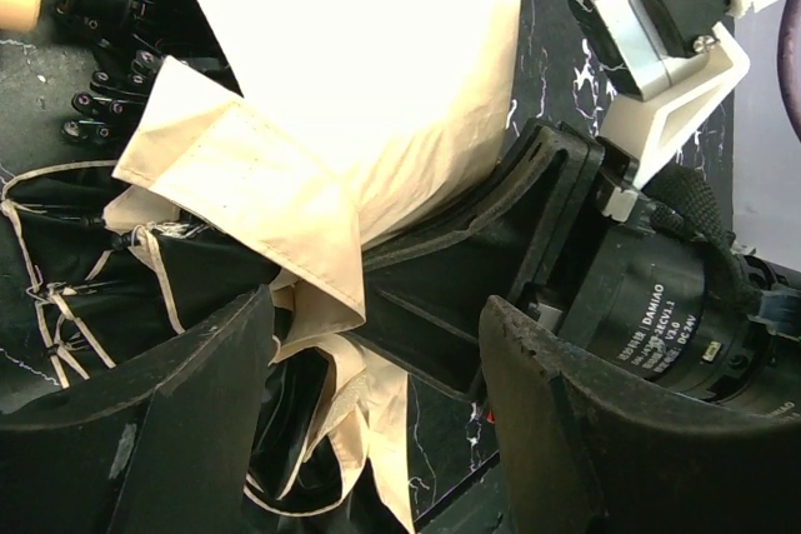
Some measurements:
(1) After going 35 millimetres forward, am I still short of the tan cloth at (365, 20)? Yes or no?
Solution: Yes.
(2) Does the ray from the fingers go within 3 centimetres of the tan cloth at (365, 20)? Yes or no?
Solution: No.
